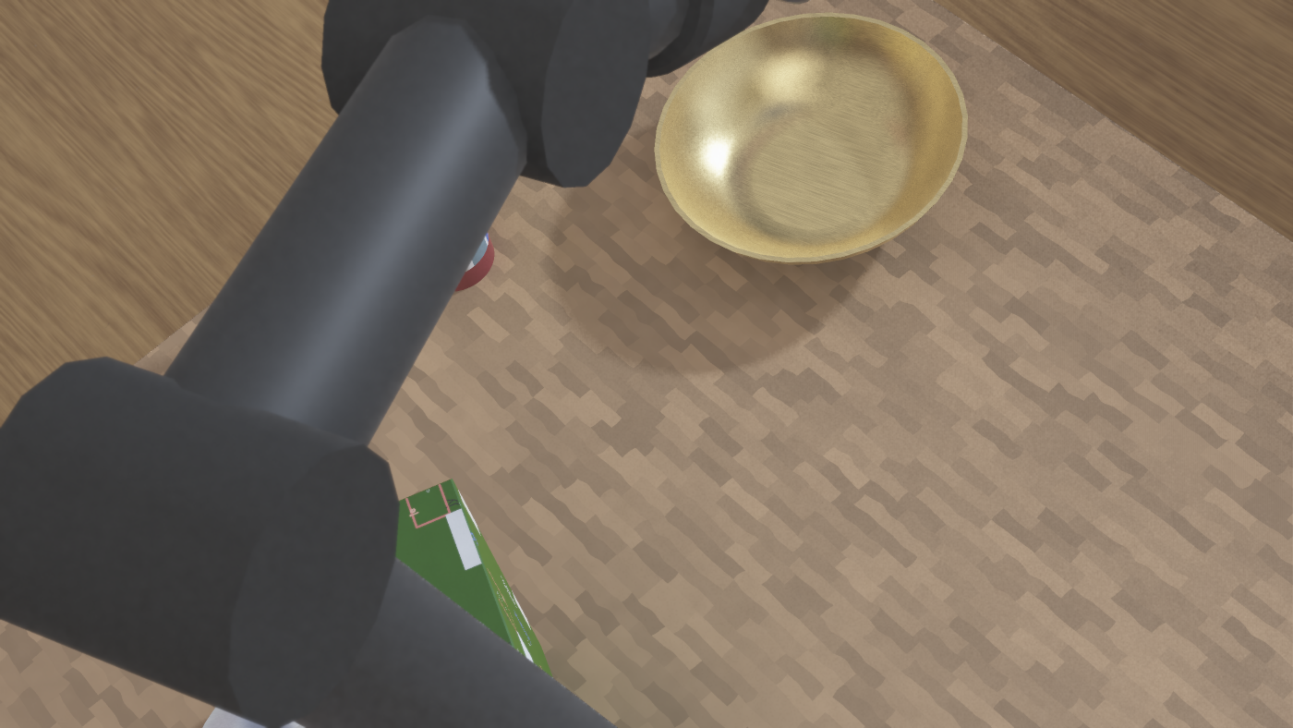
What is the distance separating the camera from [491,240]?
1222mm

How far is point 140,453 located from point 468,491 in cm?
66.6

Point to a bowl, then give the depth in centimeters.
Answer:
(811, 138), 121.5 centimeters

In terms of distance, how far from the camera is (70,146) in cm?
230.2

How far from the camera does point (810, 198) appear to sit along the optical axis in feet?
3.911

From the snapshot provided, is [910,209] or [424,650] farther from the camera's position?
[910,209]

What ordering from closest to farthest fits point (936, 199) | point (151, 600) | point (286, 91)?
point (151, 600)
point (936, 199)
point (286, 91)

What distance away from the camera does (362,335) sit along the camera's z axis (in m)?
0.520

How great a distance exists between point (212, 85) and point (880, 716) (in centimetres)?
149.7

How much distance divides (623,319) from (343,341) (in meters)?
0.664

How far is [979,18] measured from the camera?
216.7 centimetres

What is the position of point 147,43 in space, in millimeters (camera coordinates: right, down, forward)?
(-564, -361, 2365)

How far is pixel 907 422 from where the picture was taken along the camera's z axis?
3.635 feet

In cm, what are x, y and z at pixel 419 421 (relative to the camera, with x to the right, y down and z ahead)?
(-12.6, 3.2, 116.4)

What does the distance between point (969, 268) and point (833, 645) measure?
23.5 cm

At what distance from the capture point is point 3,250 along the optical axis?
2.239 meters

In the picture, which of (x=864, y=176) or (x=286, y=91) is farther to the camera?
(x=286, y=91)

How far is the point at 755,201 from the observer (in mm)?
1198
